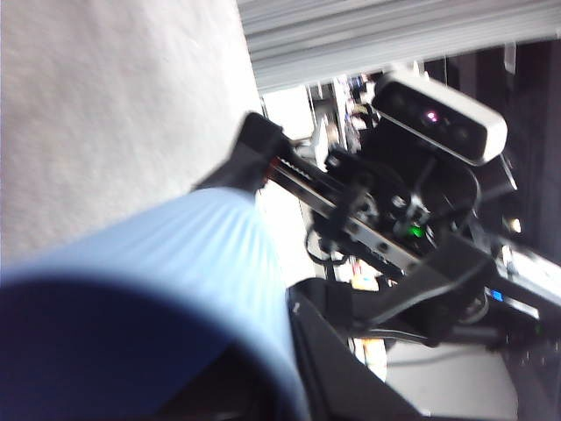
Let me know the depth of the cup near (158, 281).
Roughly 8 centimetres from the viewpoint.
